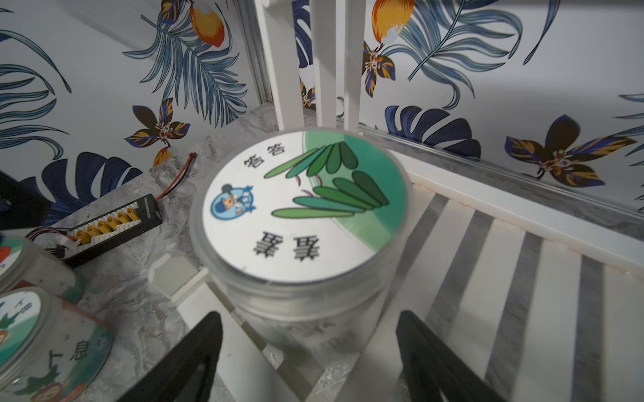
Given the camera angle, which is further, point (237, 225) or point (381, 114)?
point (381, 114)

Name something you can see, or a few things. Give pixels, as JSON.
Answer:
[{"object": "clear green-lidded plastic seed jar", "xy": [300, 209]}]

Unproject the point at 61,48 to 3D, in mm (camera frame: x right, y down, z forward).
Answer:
(-405, -224, 364)

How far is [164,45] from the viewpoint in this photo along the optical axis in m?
0.466

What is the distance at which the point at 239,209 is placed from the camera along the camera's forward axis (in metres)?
0.097

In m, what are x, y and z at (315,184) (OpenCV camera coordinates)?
(0.002, -0.005, 0.101)

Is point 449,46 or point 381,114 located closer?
point 449,46

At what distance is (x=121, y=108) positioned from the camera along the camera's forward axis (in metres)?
0.451

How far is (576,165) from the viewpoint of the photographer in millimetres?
350

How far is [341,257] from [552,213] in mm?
182

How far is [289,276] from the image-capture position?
0.254ft

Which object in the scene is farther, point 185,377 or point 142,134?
point 142,134

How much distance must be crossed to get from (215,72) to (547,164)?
0.702 metres

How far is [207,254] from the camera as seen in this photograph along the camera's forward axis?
0.273 ft

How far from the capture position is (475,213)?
0.591ft

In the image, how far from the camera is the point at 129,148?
0.485 metres

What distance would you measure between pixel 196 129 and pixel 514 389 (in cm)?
66.1

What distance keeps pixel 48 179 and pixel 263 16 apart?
1.795 feet
